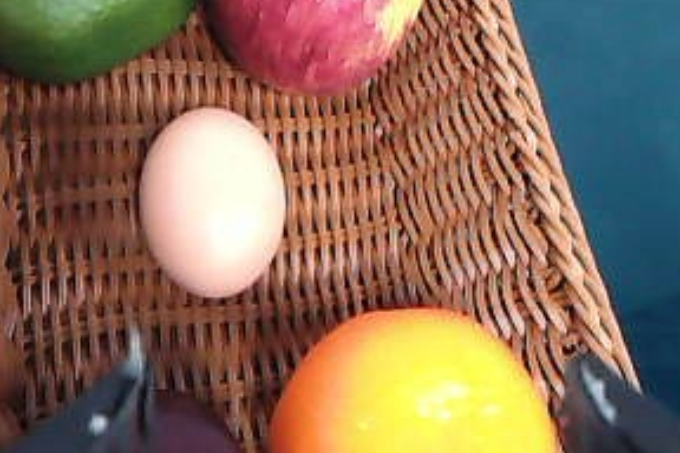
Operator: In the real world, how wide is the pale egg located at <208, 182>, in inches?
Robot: 1.7 inches, roughly.
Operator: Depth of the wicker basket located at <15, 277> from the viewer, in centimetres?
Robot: Depth: 32.5 centimetres.
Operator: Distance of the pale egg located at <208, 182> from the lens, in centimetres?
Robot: I'd say 31.6 centimetres.
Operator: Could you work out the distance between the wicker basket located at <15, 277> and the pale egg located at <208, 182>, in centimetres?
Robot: 6.7 centimetres
